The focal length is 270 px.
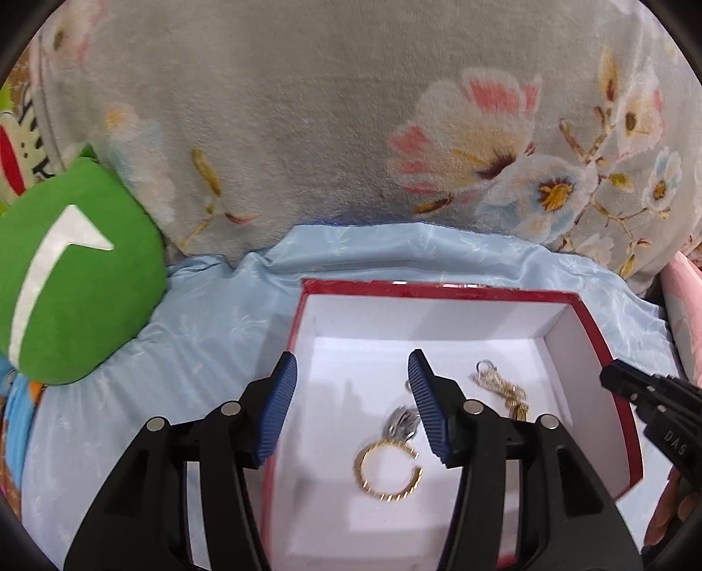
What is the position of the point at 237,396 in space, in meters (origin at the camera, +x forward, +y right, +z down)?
(0.242, -0.116, 0.114)

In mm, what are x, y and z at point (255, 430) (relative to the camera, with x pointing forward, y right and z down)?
(69, -29, 44)

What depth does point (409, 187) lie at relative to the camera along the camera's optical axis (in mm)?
315

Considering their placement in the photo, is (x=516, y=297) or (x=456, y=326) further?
(x=456, y=326)

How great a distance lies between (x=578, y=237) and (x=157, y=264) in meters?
0.71

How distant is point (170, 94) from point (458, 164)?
1.114ft

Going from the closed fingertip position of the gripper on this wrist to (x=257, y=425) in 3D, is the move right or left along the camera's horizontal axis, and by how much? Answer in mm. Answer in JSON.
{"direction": "left", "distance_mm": 28}

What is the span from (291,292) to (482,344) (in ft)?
0.82

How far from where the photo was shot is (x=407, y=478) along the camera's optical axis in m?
0.19

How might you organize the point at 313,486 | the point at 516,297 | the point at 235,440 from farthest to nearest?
the point at 516,297 → the point at 313,486 → the point at 235,440

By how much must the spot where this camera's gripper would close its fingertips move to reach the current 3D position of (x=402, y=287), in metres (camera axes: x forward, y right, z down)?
(0.118, 0.049, -0.033)

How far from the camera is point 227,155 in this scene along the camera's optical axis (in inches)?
10.15

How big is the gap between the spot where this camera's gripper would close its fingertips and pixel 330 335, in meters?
0.17

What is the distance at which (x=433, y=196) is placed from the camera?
1.065ft

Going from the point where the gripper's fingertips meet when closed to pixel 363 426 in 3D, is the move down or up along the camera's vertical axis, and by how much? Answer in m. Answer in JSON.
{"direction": "down", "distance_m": 0.098}

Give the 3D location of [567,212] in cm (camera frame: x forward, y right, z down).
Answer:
(32.2, 35.3, -11.8)

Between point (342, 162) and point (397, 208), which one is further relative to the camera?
point (397, 208)

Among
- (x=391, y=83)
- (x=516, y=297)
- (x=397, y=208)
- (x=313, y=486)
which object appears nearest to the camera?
(x=313, y=486)

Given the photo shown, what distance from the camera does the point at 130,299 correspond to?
273mm

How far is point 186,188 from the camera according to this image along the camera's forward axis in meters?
0.28

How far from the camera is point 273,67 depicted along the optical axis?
0.618ft

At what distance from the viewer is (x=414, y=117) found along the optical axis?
238mm

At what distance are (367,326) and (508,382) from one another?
17.9cm

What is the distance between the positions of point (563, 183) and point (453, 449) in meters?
0.40

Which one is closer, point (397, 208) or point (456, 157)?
point (456, 157)

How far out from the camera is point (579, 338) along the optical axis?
0.765ft

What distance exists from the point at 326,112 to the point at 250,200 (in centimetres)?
14.4
